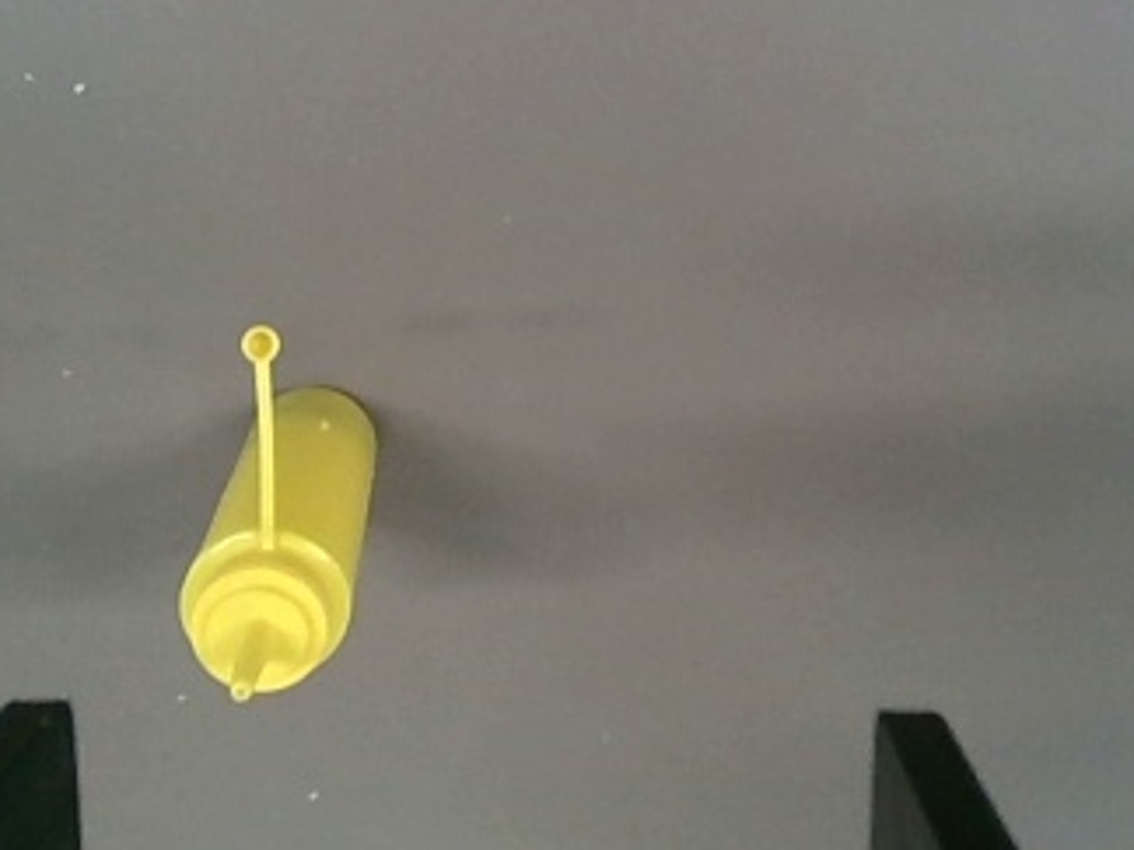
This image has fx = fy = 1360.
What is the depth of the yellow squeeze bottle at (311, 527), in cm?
40.8
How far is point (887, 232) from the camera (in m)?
0.507
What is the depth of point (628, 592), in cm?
53.2
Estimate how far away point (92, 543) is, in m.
0.519
